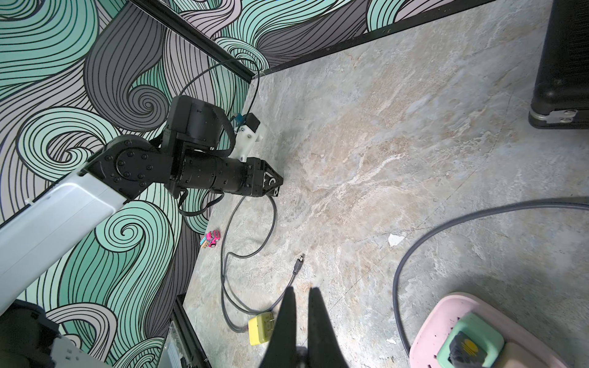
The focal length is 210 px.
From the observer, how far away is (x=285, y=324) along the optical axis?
73mm

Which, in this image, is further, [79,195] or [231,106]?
[231,106]

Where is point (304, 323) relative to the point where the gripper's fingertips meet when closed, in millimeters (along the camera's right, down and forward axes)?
(6, 161, 236)

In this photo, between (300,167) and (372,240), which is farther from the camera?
(300,167)

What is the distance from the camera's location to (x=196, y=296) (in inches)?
22.81

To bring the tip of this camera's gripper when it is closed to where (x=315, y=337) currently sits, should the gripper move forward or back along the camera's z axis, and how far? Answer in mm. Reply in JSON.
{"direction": "back", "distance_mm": 28}

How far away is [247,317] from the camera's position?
424 mm

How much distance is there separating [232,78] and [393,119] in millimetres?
558

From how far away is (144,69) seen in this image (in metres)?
0.528

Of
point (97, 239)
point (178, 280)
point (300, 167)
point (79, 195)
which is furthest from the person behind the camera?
point (178, 280)

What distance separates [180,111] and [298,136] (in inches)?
9.24

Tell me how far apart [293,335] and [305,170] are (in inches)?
13.89

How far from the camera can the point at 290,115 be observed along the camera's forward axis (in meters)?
0.494

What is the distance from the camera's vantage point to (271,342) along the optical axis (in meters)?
0.067

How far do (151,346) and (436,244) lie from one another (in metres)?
0.847

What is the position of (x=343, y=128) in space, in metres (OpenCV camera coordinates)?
(0.080, -0.092, 0.379)

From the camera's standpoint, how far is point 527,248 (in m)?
0.196

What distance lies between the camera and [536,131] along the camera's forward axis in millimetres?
212

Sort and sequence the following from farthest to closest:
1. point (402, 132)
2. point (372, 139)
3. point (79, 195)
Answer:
point (372, 139) → point (402, 132) → point (79, 195)

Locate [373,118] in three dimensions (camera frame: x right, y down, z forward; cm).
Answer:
(12.2, -9.8, 34.3)

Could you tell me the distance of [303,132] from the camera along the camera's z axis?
447 millimetres

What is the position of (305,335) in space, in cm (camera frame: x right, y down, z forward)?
(0.9, 22.5, 32.3)

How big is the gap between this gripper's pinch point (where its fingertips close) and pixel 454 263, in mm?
219

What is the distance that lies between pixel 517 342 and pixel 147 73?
2.536 ft

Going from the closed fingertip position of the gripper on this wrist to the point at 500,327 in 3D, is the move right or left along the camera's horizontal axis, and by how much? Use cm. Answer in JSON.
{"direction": "right", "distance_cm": 16.4}

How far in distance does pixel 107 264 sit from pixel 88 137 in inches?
11.97
